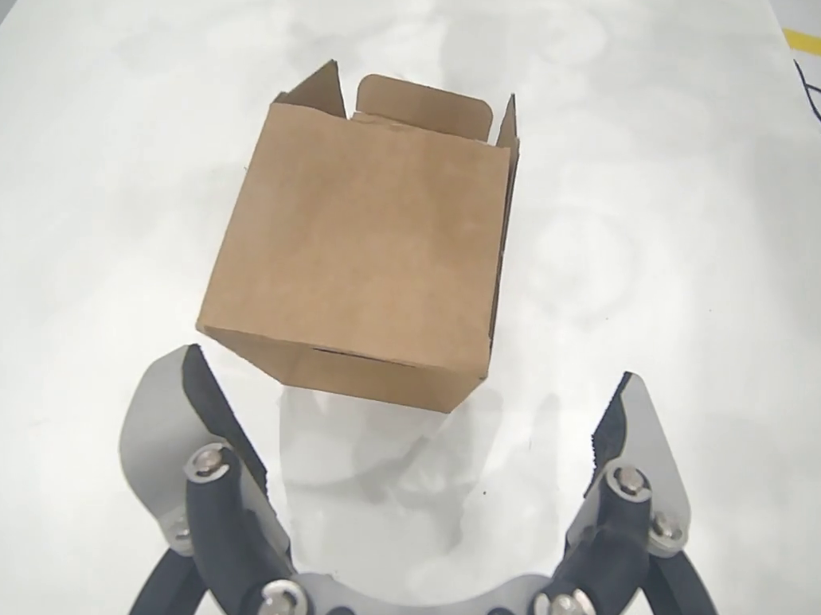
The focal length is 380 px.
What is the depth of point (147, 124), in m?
0.21
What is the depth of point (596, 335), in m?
0.20
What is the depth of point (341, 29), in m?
0.24
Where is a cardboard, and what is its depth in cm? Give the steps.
Position in the image: (355, 277)
Endpoints: (235, 206), (501, 262)
Apparent size = sqrt((501 - 235)^2 + (262 - 206)^2) = 272 px
Actual size: about 8.1 cm
Distance = focal length * actual size / apparent size = 380 * 8.1 / 272 = 11.3 cm
